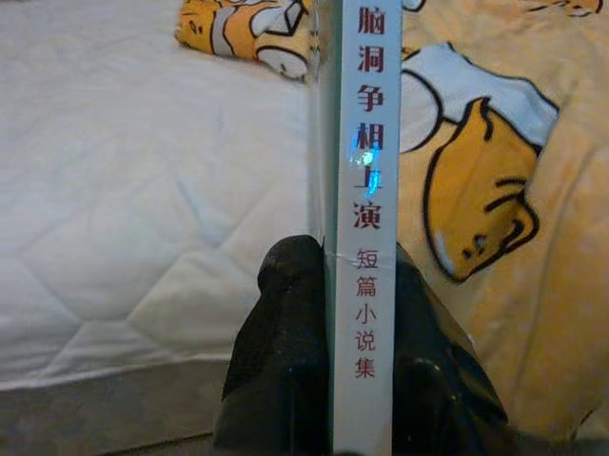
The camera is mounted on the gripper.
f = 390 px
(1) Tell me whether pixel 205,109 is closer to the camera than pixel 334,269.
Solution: Nope
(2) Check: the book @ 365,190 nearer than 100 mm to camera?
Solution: Yep
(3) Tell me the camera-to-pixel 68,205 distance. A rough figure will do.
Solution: I'd say 413 mm.
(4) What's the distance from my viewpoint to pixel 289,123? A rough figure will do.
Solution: The camera is 461 mm from pixel 289,123.
